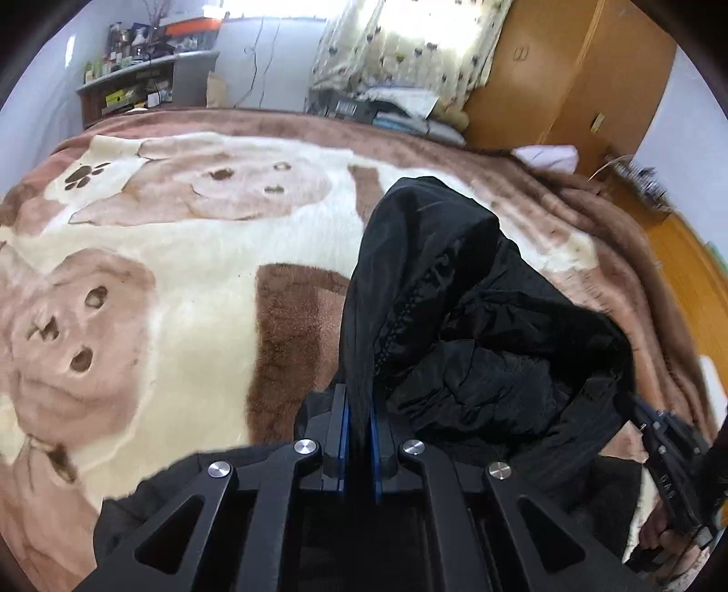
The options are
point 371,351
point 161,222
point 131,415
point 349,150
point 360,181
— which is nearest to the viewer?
point 371,351

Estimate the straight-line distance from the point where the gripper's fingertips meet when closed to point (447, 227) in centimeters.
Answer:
9.3

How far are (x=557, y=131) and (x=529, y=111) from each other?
17.1 centimetres

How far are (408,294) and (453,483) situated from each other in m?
0.084

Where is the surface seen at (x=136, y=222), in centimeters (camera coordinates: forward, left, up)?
(28.5, 31.9, 13.5)

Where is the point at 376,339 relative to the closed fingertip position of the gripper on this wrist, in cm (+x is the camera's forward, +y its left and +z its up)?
(-0.5, -0.7, 2.5)

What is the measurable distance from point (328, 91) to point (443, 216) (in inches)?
55.86

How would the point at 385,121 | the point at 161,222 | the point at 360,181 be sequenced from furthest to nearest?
the point at 385,121, the point at 360,181, the point at 161,222

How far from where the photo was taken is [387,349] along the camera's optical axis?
0.429ft

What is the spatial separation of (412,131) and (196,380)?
126.2cm

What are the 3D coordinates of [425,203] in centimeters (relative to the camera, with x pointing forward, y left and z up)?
(13.3, -3.3, 5.8)

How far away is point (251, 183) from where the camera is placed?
0.398 metres

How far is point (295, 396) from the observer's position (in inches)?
8.86

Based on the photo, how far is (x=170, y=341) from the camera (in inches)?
8.49

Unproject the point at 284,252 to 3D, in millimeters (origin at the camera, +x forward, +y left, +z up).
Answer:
(317, 91, 77)

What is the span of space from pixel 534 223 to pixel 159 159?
0.884 meters

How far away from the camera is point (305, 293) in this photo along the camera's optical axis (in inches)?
11.09

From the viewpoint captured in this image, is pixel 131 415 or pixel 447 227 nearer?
pixel 447 227

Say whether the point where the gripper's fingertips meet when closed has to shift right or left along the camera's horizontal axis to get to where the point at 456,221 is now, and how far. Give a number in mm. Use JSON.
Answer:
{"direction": "right", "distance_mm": 51}

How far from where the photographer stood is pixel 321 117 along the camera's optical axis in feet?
2.194

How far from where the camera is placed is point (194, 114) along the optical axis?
0.547 meters

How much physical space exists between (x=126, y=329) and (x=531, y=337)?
37.5 centimetres

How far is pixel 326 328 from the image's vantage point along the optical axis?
0.266 m

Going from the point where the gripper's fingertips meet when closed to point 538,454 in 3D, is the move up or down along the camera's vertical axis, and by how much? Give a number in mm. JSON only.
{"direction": "down", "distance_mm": 66}

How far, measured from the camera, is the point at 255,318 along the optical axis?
0.831ft

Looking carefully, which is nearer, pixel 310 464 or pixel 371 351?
pixel 310 464

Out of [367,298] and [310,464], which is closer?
[310,464]
